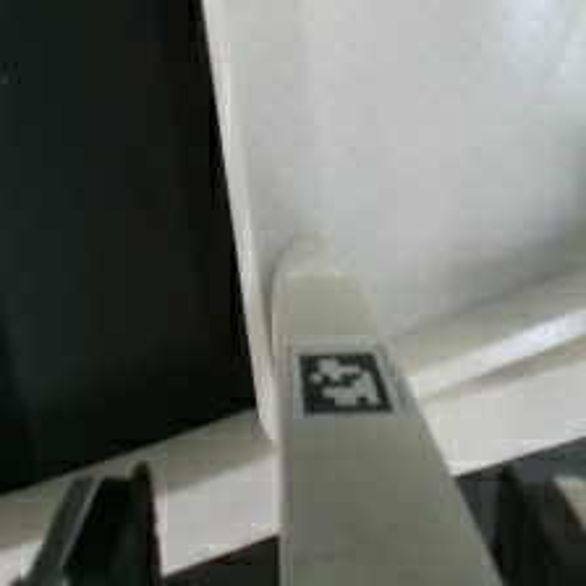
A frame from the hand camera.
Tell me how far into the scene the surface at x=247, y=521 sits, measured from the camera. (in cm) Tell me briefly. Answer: In this image, the depth of the surface at x=247, y=521 is roughly 17.0 centimetres.
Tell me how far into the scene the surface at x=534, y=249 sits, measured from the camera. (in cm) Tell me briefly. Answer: In this image, the depth of the surface at x=534, y=249 is roughly 19.3 centimetres.
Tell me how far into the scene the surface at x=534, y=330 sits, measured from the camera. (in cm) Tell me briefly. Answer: In this image, the depth of the surface at x=534, y=330 is roughly 17.3 centimetres.
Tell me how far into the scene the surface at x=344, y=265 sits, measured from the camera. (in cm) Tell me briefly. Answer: In this image, the depth of the surface at x=344, y=265 is roughly 18.7 centimetres.
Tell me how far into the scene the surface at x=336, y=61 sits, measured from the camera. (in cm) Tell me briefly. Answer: In this image, the depth of the surface at x=336, y=61 is roughly 17.3 centimetres.
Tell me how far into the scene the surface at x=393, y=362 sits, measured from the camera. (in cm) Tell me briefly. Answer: In this image, the depth of the surface at x=393, y=362 is roughly 10.6 centimetres.
